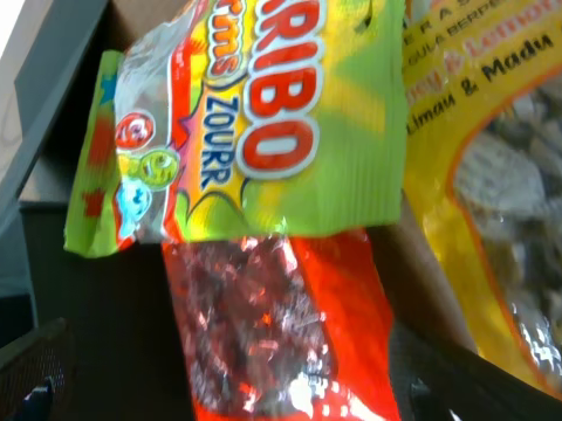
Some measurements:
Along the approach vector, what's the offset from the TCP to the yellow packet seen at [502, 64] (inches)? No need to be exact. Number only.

1

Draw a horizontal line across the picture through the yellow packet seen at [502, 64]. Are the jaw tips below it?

yes

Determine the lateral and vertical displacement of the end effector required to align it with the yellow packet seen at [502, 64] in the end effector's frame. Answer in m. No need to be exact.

0.07 to the right and 0.07 up

